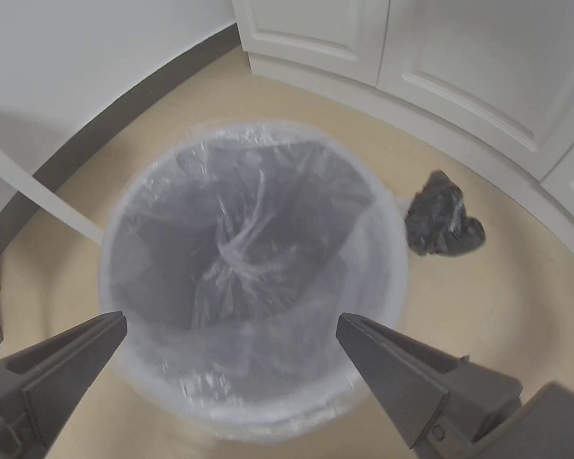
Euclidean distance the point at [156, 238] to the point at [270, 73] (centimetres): 64.2
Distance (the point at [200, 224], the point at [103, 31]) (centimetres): 64.1
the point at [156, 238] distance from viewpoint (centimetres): 19.5
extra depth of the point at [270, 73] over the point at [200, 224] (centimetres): 37.3
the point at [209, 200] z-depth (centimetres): 22.9
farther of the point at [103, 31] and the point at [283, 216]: point at [103, 31]
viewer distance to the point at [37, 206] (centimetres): 44.2
